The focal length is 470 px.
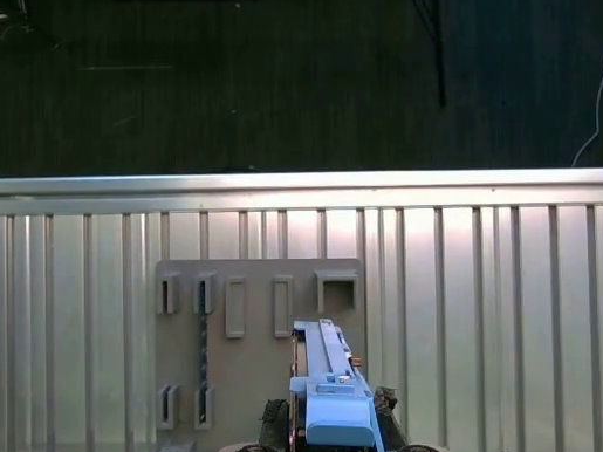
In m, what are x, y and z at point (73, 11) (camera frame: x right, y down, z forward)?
(-0.632, -0.596, 1.271)

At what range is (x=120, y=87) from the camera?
127.1cm

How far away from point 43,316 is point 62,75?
40.73 inches

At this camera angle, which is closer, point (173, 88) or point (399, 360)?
point (399, 360)

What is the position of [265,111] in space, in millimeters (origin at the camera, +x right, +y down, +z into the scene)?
(-99, -313, 1275)

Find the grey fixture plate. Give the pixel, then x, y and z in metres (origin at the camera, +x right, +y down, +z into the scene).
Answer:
(253, 339), at (-0.047, 0.111, 0.456)

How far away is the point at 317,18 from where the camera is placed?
1.28 meters

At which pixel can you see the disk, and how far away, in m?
[328, 381], 0.163 m

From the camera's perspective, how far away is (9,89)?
4.165 ft

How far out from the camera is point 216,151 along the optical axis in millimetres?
1272

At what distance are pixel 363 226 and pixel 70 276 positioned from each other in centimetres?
30.0

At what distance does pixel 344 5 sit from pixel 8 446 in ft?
4.08

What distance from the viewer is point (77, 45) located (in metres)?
1.27

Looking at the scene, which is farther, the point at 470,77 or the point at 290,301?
the point at 470,77

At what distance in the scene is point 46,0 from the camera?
1271 millimetres

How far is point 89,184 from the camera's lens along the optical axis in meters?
0.46

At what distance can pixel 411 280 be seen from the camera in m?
0.47

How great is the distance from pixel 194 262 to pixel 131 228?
0.07 meters
